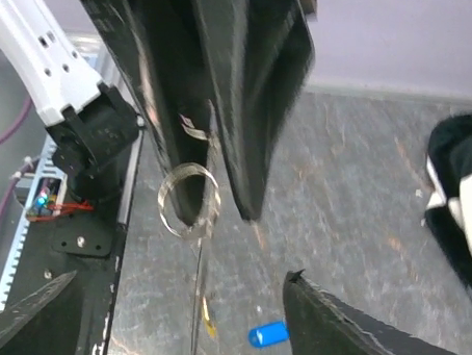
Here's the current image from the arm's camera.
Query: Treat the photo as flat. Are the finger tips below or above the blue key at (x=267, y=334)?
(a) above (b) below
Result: a
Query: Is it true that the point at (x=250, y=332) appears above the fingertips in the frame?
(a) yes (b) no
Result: b
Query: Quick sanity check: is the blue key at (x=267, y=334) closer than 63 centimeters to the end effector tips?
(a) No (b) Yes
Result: b
